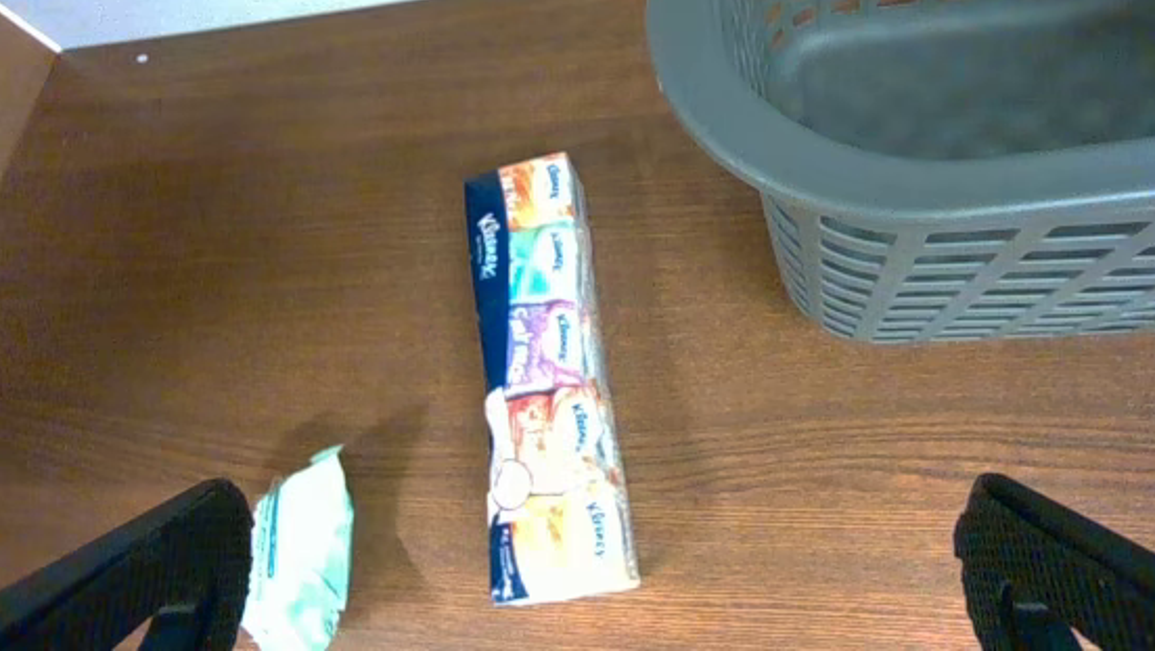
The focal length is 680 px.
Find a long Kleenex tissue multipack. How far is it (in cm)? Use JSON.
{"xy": [557, 505], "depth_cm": 35.9}
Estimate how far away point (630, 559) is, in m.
0.368
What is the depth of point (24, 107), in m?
0.655
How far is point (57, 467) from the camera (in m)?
0.497
